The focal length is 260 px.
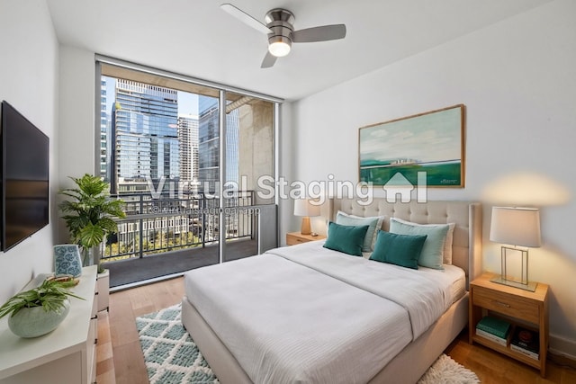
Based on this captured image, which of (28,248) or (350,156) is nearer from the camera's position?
(28,248)

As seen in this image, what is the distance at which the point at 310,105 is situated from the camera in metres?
4.38

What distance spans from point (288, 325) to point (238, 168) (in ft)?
10.5

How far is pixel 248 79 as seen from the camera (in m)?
3.67

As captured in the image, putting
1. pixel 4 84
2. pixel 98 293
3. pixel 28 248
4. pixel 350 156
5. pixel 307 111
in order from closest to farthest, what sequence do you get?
pixel 4 84 → pixel 28 248 → pixel 98 293 → pixel 350 156 → pixel 307 111

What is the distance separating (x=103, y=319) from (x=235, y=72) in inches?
126

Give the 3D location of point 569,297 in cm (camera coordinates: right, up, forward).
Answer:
(224, -84, 206)

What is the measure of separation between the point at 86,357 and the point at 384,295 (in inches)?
69.2

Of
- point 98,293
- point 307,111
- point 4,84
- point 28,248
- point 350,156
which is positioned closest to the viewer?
point 4,84

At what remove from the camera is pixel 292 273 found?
224 cm

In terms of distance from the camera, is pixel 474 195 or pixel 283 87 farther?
pixel 283 87

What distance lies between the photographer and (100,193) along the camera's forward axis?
2.73 meters

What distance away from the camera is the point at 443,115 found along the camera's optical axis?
8.98 ft

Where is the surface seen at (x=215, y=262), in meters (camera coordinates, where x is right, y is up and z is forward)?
(-1.18, -1.14, 4.21)

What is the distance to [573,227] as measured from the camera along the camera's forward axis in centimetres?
202

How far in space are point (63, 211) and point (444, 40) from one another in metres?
4.34

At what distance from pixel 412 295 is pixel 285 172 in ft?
10.6

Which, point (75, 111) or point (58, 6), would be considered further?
point (75, 111)

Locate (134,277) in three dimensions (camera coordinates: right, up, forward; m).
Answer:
(-2.14, -1.19, 3.60)

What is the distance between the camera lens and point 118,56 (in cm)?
298

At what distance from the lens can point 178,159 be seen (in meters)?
3.82

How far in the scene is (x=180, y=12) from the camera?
2217 mm

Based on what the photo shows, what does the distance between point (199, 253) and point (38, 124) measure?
3056 millimetres
